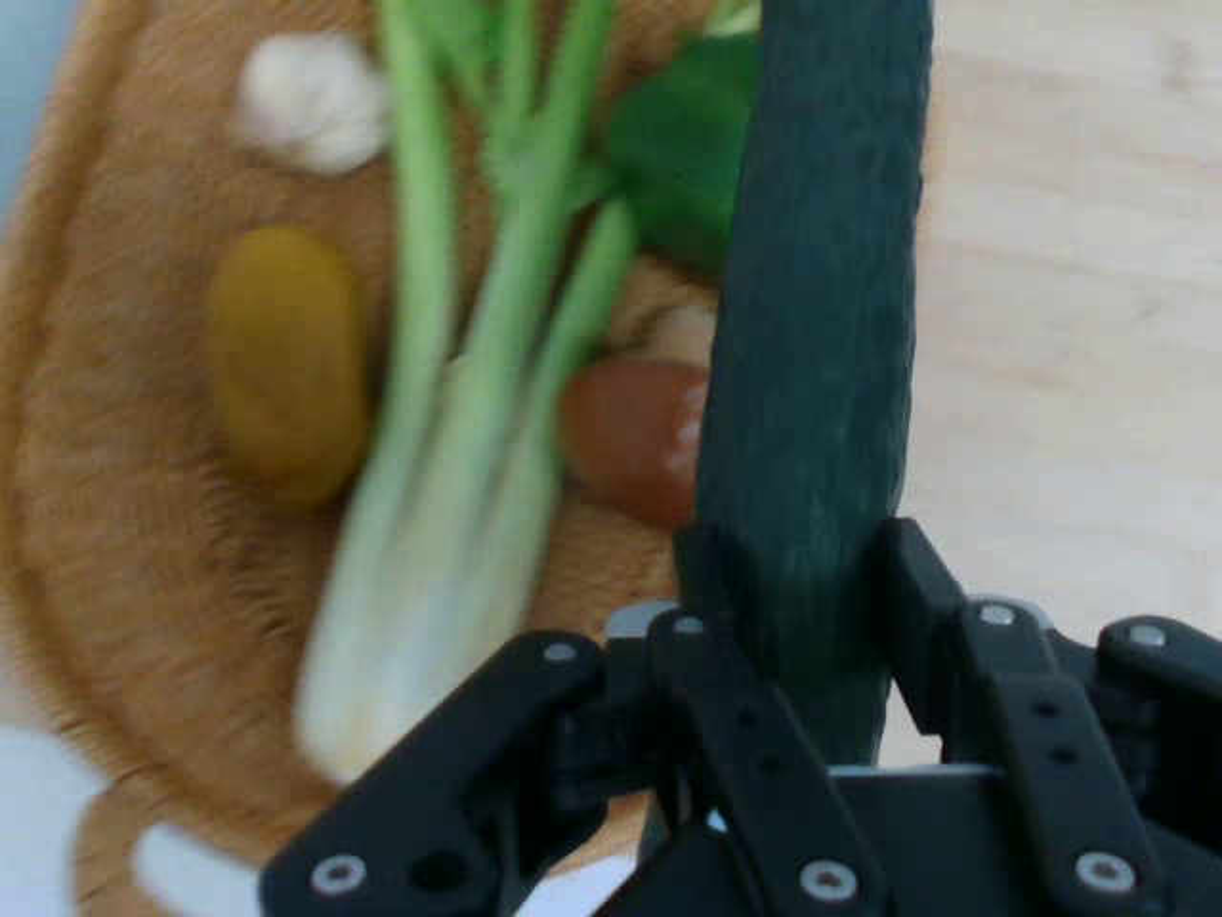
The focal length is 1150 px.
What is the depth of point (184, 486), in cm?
38.7
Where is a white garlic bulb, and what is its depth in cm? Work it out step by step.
Pixel: (306, 102)
Opposite edges: (237, 103), (388, 103)
Size in pixels = 388 - 237 = 151 px
Actual size ≈ 4.7 cm
Distance from the camera = focal length * actual size / size in pixels = 1150 * 4.7 / 151 = 35.8 cm
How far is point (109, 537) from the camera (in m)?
0.384
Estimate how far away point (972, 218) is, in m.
0.430
